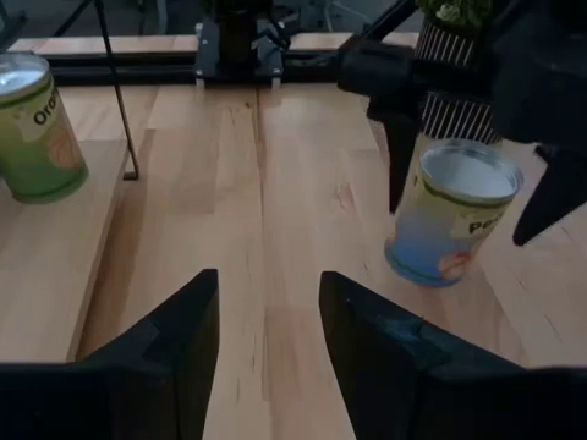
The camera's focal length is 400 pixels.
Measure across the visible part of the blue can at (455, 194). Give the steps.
Physical span ~ 11.6 cm
Edges: (402, 276), (487, 146)
Span in the image = sqrt((487 - 402)**2 + (276 - 146)**2) = 155 px
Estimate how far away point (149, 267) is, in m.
0.335
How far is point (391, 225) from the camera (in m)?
0.366
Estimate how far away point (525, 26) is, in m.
0.155
